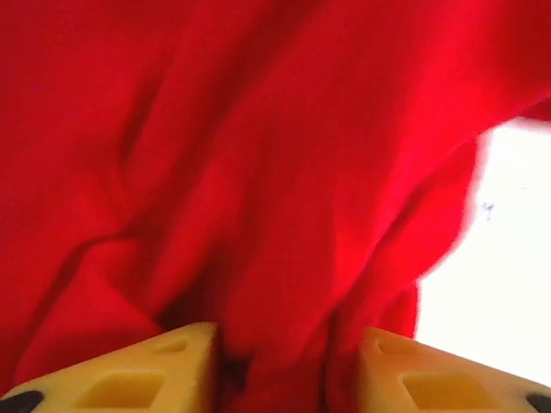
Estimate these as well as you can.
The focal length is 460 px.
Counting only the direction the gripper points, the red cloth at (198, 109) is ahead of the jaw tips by 2.4 cm.
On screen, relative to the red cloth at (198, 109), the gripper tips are lower.
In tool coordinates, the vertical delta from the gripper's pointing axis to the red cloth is 4.3 cm up.
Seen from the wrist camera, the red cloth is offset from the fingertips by 1.8 cm to the left.
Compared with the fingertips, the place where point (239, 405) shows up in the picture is lower.
